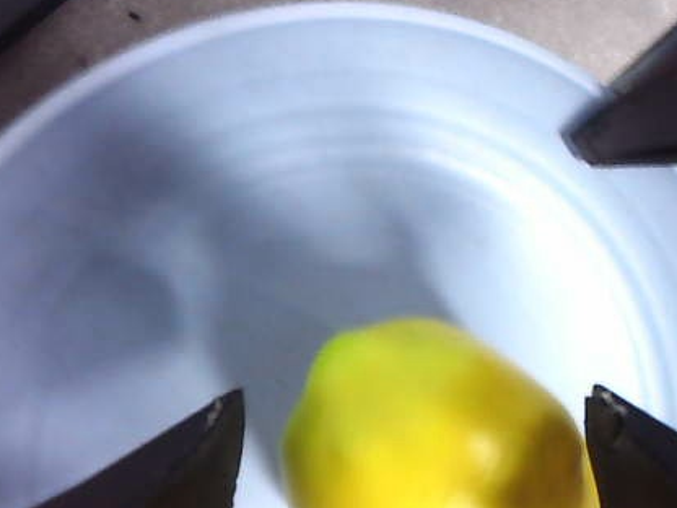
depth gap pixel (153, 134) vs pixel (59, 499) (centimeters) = 11
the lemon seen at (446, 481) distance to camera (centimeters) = 12
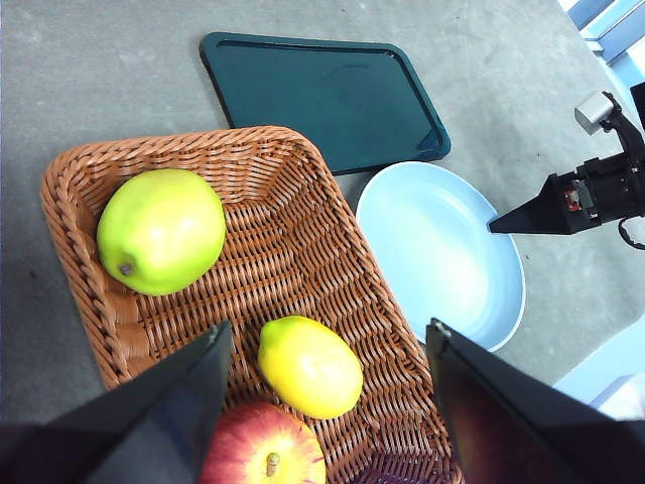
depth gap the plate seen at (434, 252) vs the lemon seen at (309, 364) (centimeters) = 19
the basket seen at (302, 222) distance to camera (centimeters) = 38
